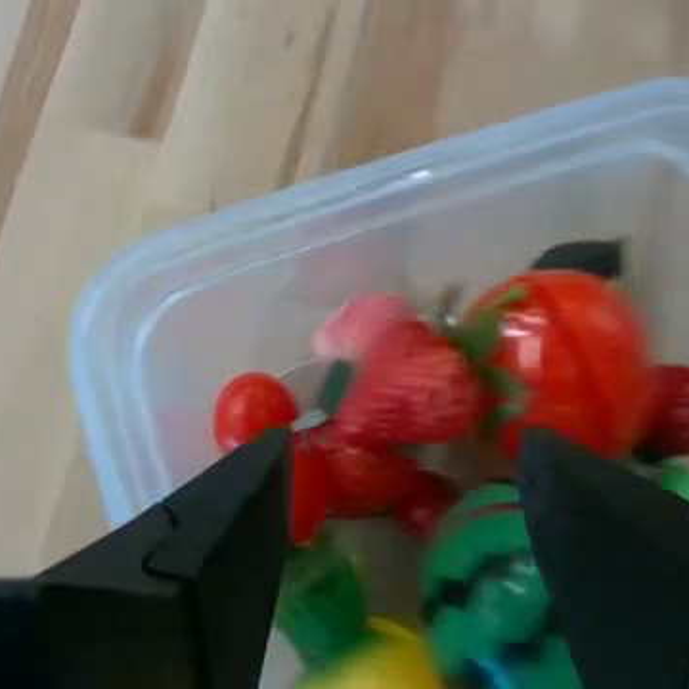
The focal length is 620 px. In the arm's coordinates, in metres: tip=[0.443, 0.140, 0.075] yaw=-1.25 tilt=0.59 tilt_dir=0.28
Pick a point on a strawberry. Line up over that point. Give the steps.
Strawberry: at (414, 400)
Where the gripper would land: (396, 471)
Error right in the image ≈ 0.003 m
Error up in the image ≈ 0.015 m
Image right, in the arm's axes = (cos(yaw), sin(yaw)) = (cos(-1.25), sin(-1.25)) = (0.315, -0.949)
Image up, in the arm's axes = (-sin(yaw), cos(yaw)) = (0.949, 0.315)
Move = error right × image right + error up × image up = 0.003 × (0.315, -0.949) + 0.015 × (0.949, 0.315) = (0.015, 0.002) m
Target = tip + move = (0.443, 0.140) + (0.015, 0.002) = (0.458, 0.142) m
Length of the move = √(0.015² + 0.002²) = 0.015 m
Already lined up (within 0.02 m)? 0.015 < 0.02, so yes
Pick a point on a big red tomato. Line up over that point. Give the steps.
Big red tomato: at (571, 347)
Where the gripper would land: (396, 471)
Error right in the image ≈ 0.041 m
Error up in the image ≈ 0.028 m
Image right, in the arm's axes = (cos(yaw), sin(yaw)) = (cos(-1.25), sin(-1.25)) = (0.315, -0.949)
Image up, in the arm's axes = (-sin(yaw), cos(yaw)) = (0.949, 0.315)
Move = error right × image right + error up × image up = 0.041 × (0.315, -0.949) + 0.028 × (0.949, 0.315) = (0.039, -0.030) m
Target = tip + move = (0.443, 0.140) + (0.039, -0.030) = (0.482, 0.110) m
Length of the move = √(0.039² + (-0.030)²) = 0.049 m
Already lined up (within 0.02 m)? 0.049 ≥ 0.02, so no
